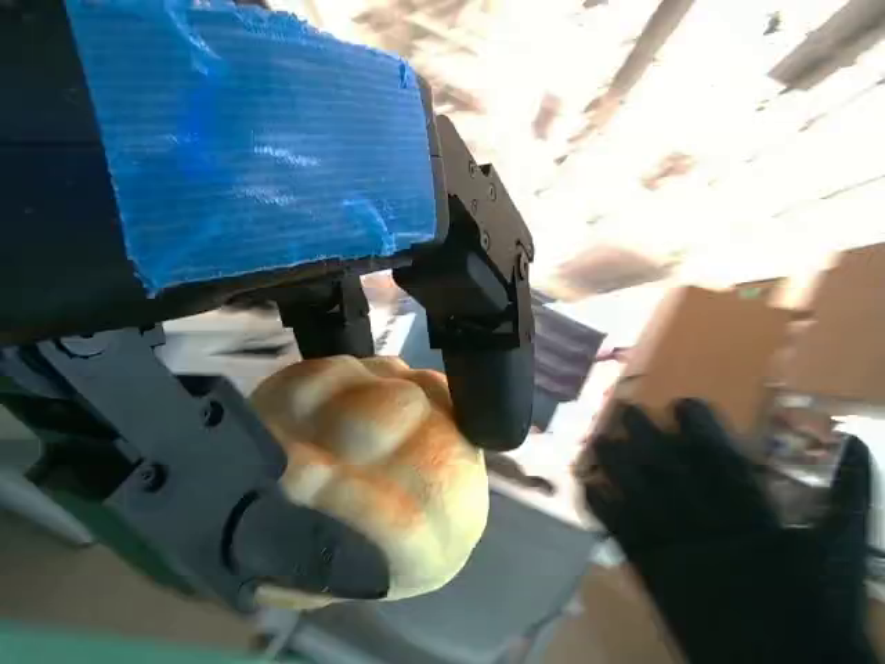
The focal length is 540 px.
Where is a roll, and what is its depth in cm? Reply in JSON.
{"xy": [367, 477], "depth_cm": 11.0}
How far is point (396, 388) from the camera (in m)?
0.130
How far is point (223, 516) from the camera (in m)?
0.074
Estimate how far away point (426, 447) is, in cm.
12.2
